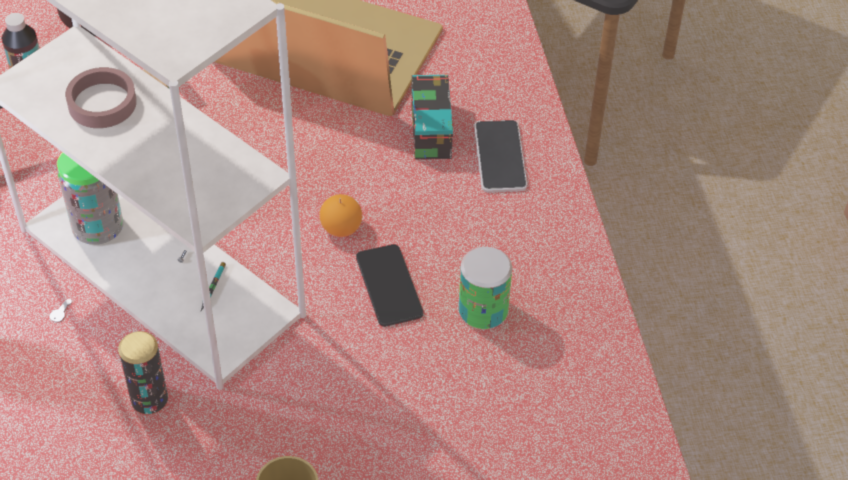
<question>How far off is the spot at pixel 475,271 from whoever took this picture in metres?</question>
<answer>2.21</answer>
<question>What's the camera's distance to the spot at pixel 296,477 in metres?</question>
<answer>2.08</answer>
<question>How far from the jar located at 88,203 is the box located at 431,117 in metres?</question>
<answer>0.55</answer>
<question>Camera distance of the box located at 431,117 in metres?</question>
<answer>2.46</answer>
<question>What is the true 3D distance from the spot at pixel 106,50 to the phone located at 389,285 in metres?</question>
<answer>0.54</answer>
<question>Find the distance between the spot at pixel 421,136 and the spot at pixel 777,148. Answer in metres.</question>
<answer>1.18</answer>
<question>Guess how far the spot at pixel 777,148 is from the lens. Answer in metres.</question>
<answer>3.34</answer>
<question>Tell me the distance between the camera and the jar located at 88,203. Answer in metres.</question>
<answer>2.28</answer>
